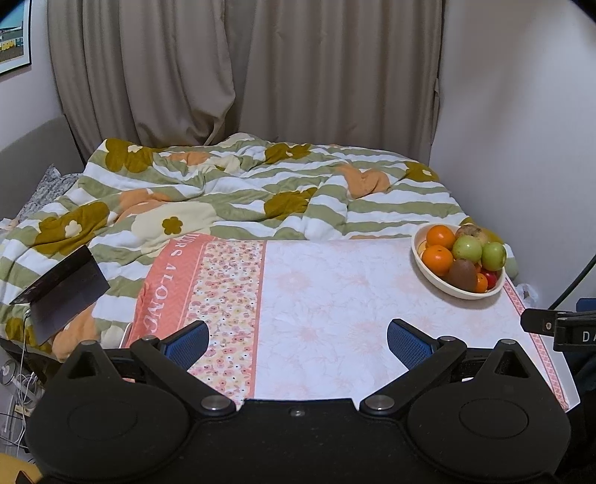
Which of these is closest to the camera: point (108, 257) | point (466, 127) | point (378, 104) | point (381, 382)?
point (381, 382)

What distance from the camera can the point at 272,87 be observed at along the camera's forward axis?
1.251 meters

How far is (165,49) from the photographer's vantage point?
0.942 m

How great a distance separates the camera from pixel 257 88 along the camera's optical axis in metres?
1.216

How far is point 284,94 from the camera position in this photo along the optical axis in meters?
1.286

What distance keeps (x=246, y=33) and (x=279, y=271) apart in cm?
127.9

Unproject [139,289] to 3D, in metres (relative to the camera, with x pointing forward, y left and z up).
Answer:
(0.640, 0.414, -0.078)

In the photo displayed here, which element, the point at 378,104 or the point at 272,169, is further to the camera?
the point at 378,104

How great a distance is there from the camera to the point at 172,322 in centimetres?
36.4

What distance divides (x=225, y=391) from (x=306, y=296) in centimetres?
18.3

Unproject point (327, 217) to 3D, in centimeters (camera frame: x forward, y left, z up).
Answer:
(81.3, -8.7, 12.6)

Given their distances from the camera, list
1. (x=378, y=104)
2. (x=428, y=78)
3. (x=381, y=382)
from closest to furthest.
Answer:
(x=381, y=382) < (x=428, y=78) < (x=378, y=104)

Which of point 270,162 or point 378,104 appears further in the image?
point 378,104

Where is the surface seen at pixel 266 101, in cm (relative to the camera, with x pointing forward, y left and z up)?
(128.6, 16.5, 83.0)

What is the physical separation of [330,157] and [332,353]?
100.8 cm

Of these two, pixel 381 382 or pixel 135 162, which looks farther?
pixel 135 162

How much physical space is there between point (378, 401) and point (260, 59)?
146.8 centimetres

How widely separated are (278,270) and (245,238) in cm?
35.9

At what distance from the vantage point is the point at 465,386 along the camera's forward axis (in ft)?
0.199

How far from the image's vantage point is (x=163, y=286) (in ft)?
1.316

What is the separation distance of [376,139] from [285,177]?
2.540 ft

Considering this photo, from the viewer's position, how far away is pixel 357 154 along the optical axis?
4.254ft

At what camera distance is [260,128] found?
139.6cm
